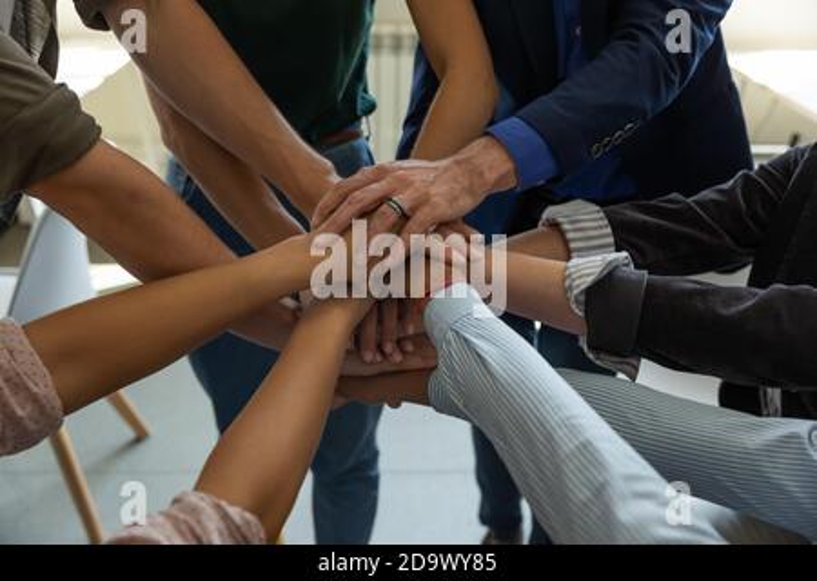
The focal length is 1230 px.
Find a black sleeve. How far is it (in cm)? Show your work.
Location: (705, 222)
Opposite edges: (618, 249), (810, 153)
Apparent size = √((810 − 618)² + (249 − 153)²) = 215 px
Real size ≈ 21.8 cm
Distance = focal length × real size / apparent size = 1230 × 21.8 / 215 = 124.7 cm
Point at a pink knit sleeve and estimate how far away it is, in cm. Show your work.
Location: (196, 525)
Opposite edges: (108, 541), (260, 521)
Apparent size = √((260 − 108)² + (541 − 521)²) = 153 px
Real size ≈ 11.6 cm
Distance = focal length × real size / apparent size = 1230 × 11.6 / 153 = 93.3 cm
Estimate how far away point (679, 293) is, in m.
1.072
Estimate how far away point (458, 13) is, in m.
1.352
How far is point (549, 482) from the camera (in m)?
0.915
